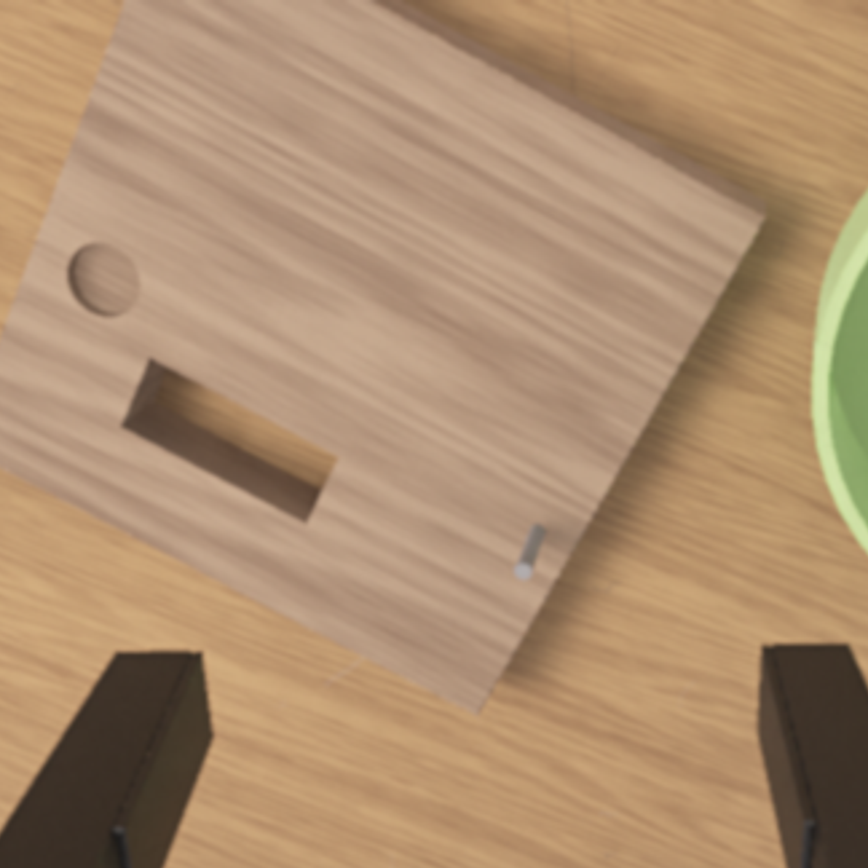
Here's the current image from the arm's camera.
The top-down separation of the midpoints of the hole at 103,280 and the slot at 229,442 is 0.054 m.
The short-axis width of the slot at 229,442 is 0.023 m.
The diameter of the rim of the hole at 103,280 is 0.020 m.
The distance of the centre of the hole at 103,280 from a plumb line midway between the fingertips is 0.142 m.
